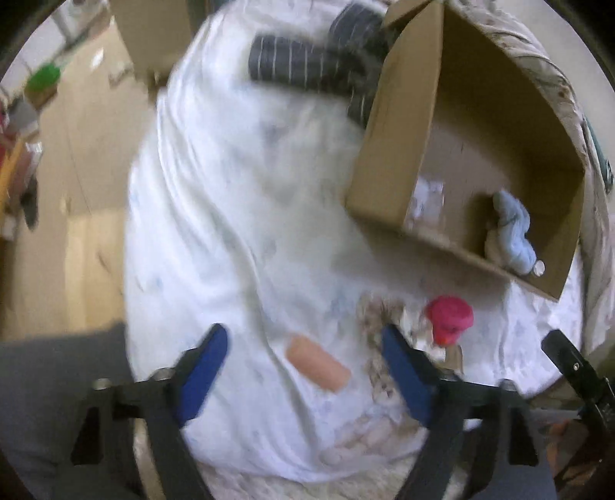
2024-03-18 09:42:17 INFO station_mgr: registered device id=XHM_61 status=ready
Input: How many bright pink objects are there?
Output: One
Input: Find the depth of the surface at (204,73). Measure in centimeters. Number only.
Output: 17.8
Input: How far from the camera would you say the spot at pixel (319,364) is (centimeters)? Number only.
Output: 17.2
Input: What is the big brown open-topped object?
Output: Box
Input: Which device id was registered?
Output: XHM_61
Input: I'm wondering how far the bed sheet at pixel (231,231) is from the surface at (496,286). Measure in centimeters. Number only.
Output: 31.9
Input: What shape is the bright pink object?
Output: The bright pink object is roughly round.
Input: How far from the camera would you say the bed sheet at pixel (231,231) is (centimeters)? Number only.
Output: 17.4
